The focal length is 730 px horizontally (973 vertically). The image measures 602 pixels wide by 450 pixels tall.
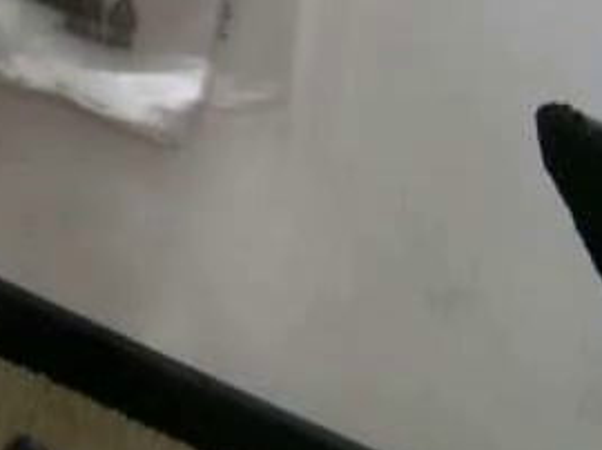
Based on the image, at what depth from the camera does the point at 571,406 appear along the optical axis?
20.95 inches

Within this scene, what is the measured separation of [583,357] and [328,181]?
18.2 centimetres

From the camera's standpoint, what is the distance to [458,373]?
534mm

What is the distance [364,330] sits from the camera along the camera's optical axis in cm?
53.3

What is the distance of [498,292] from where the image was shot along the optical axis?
1.681 feet

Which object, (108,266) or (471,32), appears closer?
(471,32)

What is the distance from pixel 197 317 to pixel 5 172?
16.9cm

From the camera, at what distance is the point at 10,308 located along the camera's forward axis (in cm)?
56.0

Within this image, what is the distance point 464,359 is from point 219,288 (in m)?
0.170

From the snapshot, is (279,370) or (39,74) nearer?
(39,74)

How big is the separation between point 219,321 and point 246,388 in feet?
0.147

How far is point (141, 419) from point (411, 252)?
23.0cm

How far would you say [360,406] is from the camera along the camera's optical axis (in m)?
0.552

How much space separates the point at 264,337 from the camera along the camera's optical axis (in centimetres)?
54.3

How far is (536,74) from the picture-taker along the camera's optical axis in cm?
46.4

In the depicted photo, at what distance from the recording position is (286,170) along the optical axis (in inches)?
19.67

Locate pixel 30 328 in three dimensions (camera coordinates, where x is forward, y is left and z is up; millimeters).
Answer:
(562, 217, -64)

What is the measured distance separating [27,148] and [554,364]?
38.1 cm

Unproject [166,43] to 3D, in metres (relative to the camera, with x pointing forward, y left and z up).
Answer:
(0.466, 0.089, 0.090)

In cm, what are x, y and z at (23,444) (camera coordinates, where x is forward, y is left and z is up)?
(52.1, 20.4, -12.3)
